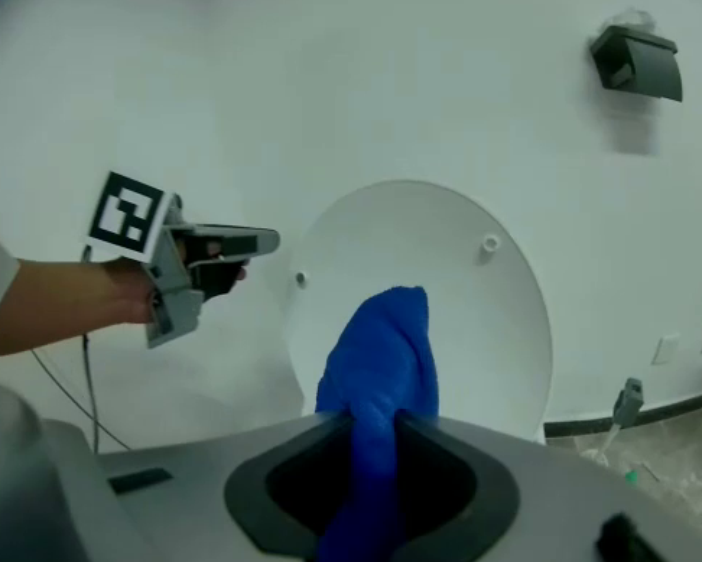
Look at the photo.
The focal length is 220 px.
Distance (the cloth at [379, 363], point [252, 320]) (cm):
71
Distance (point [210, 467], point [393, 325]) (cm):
10
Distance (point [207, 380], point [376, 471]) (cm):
67
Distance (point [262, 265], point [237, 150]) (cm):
40
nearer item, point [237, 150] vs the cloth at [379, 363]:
cloth at [379, 363]
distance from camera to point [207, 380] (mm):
546
